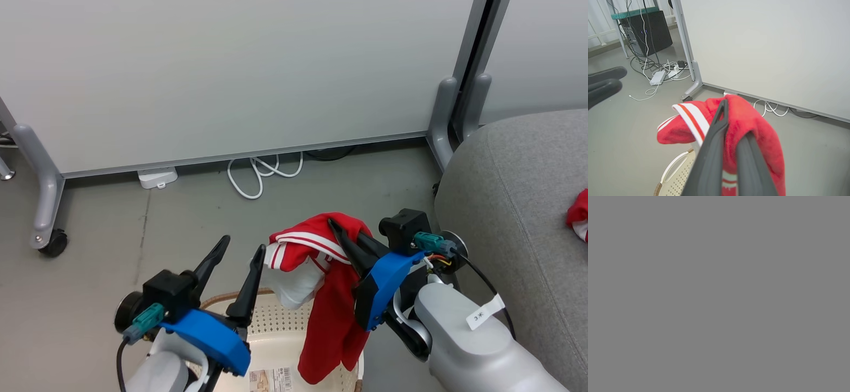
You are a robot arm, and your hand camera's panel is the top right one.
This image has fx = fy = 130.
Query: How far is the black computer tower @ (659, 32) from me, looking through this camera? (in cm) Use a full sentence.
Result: The black computer tower @ (659, 32) sits 193.2 cm from the camera.
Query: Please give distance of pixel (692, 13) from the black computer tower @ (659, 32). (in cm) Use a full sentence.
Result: Measured point to point, pixel (692, 13) and the black computer tower @ (659, 32) are 152.8 cm apart.
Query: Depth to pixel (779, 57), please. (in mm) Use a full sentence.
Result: Looking through the camera, pixel (779, 57) is about 566 mm away.
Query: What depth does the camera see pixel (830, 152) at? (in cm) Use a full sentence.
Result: The z-distance from the camera to pixel (830, 152) is 52.4 cm.
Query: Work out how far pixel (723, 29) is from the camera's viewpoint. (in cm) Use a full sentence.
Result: The z-distance from the camera to pixel (723, 29) is 63.6 cm.
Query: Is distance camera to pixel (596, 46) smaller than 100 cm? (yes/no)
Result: no
